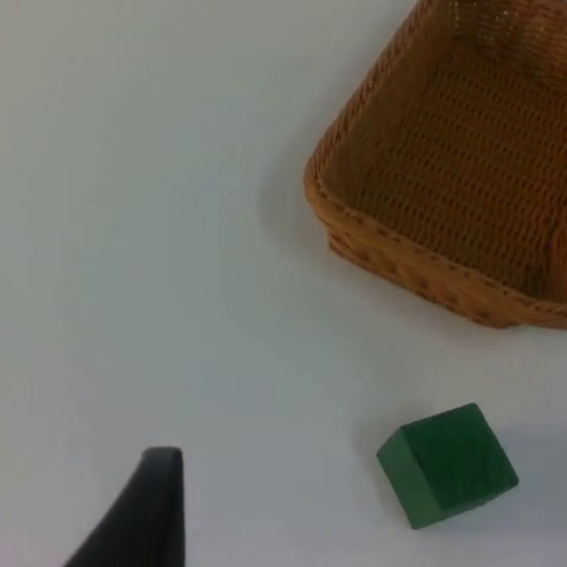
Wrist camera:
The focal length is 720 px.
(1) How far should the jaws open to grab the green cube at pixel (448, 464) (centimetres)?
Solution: Roughly 6.5cm.
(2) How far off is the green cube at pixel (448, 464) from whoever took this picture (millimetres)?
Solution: Roughly 385mm.
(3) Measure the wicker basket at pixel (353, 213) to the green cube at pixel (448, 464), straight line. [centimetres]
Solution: Roughly 15.6cm.
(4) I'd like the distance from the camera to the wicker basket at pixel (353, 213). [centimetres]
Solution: Roughly 44.4cm.
